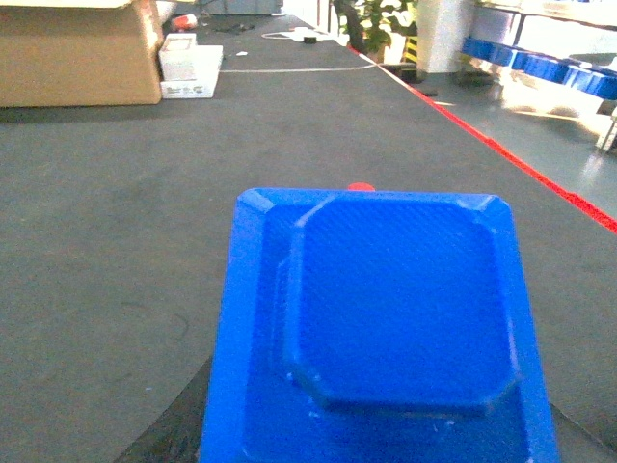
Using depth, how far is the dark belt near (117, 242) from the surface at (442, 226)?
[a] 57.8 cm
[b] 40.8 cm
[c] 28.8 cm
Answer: [a] 57.8 cm
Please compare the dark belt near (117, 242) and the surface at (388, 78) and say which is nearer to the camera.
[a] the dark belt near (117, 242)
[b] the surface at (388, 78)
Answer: [a] the dark belt near (117, 242)
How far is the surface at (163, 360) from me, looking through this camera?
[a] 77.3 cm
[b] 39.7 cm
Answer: [b] 39.7 cm
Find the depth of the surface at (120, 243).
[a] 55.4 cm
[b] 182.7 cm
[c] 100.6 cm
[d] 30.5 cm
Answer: [a] 55.4 cm
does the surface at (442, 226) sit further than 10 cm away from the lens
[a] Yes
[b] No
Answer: [b] No
